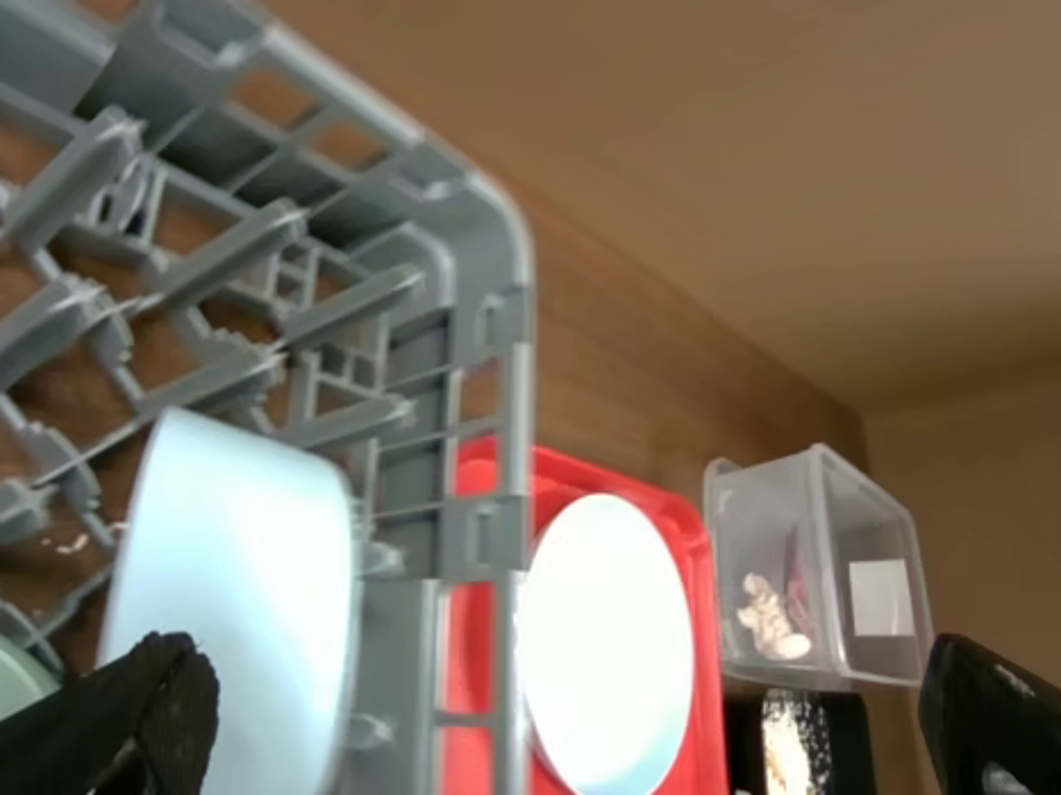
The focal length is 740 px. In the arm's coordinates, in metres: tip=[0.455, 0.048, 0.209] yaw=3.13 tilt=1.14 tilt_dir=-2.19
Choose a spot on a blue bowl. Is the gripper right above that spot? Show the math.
Blue bowl: pixel (230, 614)
Spot straight below the gripper: (6, 686)
Offset right in the picture ≈ 0.003 m
Offset up in the picture ≈ 0.014 m
Picture right, in the arm's axes = (cos(yaw), sin(yaw)) = (cos(3.13), sin(3.13)) = (-1.000, 0.012)
Picture up, in the arm's axes = (-sin(yaw), cos(yaw)) = (-0.012, -1.000)
Move = offset right * picture right + offset up * picture up = 0.003 * (-1.000, 0.012) + 0.014 * (-0.012, -1.000) = (-0.003, -0.014) m
New position = tip + move = (0.455, 0.048) + (-0.003, -0.014) = (0.452, 0.034) m
Distance to move = sqrt((-0.003)^2 + (-0.014)^2) = 0.014 m
Lined up (within 0.02 m)? 0.014 < 0.02, so yes
